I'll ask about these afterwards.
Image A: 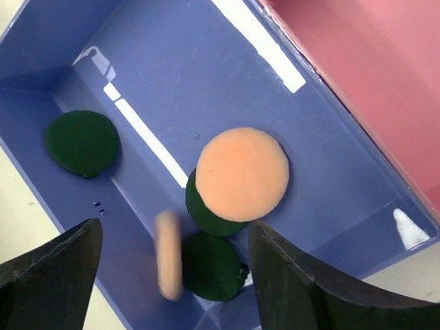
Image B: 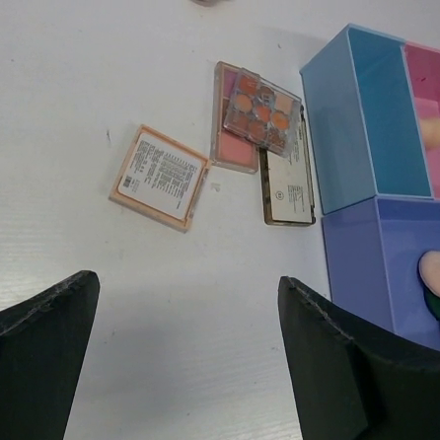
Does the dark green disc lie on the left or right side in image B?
Right.
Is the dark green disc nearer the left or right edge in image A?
Left.
